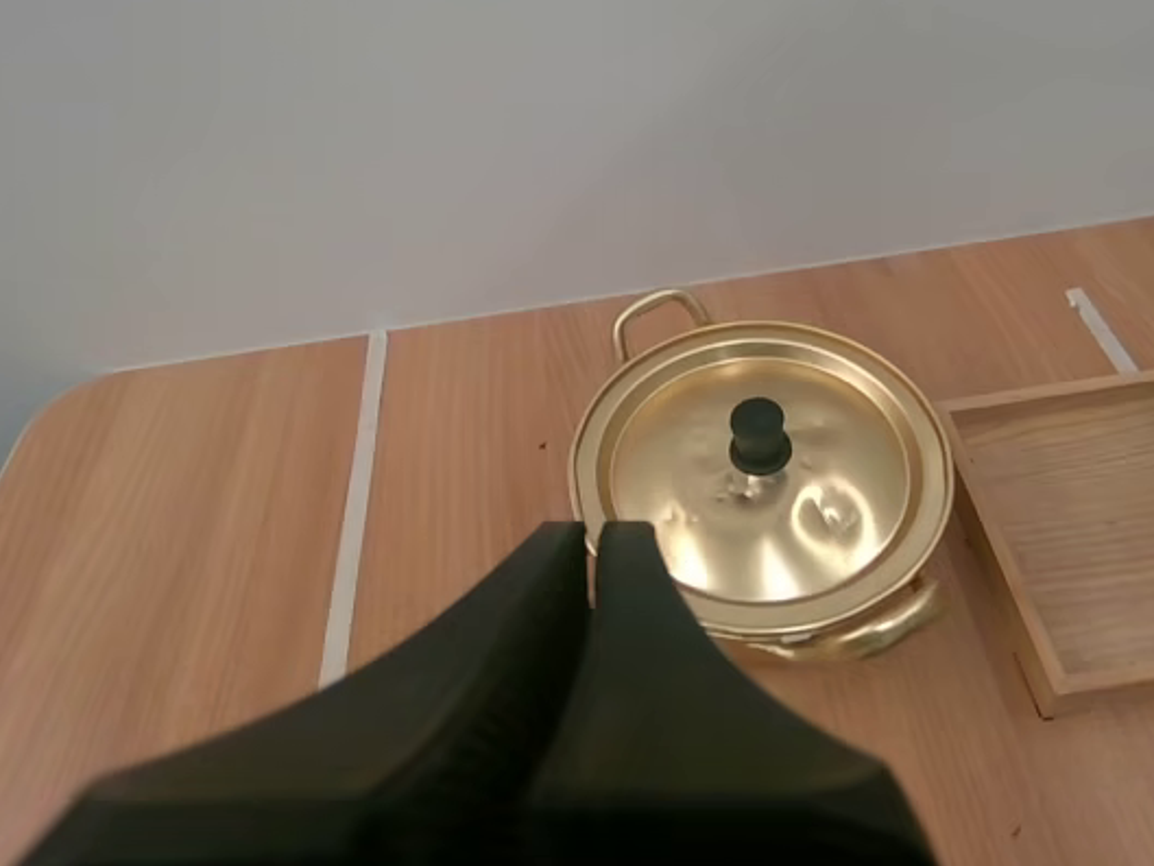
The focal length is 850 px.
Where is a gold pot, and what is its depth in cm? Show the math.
Pixel: (764, 502)
Edges: (581, 429), (944, 533)
Span in pixels = sqrt((944 - 581)^2 + (533 - 429)^2) = 378 px
True span ≈ 16.6 cm
Distance = focal length * true span / span in pixels = 850 * 16.6 / 378 = 37.3 cm
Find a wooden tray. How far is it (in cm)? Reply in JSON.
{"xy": [1120, 546], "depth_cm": 40.7}
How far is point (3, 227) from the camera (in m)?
0.47
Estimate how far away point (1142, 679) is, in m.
0.35
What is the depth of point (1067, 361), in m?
0.50
